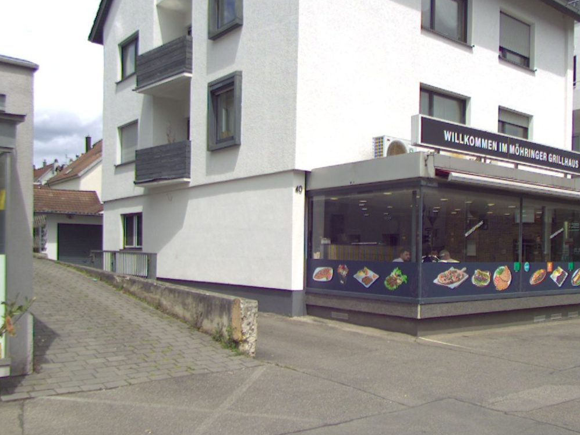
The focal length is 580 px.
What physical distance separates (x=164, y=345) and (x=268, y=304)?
5525mm

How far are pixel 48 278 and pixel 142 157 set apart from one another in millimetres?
6375

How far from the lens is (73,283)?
35.2 ft

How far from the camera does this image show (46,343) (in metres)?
6.80

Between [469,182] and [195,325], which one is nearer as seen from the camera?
[195,325]

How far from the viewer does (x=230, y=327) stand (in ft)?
24.7

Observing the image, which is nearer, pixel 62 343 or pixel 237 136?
pixel 62 343

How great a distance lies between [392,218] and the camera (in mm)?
21607

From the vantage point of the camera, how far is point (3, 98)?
5.89m

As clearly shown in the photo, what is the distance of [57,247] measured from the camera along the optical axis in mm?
26392

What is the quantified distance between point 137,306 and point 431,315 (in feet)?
16.5

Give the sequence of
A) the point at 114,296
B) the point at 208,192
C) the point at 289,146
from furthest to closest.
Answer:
1. the point at 208,192
2. the point at 289,146
3. the point at 114,296

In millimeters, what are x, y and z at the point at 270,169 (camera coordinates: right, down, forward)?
(-432, -993, 12562)

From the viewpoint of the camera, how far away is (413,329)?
32.9ft

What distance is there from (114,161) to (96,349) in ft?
45.0

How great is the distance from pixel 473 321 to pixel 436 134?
11.4ft

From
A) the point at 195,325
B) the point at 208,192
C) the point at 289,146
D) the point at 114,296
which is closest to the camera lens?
the point at 195,325

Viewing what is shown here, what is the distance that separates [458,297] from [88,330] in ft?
20.7

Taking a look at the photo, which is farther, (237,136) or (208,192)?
(208,192)

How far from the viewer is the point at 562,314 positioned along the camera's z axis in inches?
512

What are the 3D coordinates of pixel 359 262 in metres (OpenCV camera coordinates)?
(1.32, 0.83, 11.06)

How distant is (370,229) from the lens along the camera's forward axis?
22.8m

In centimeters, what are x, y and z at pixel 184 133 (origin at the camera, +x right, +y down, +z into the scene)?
(-326, -249, 1802)
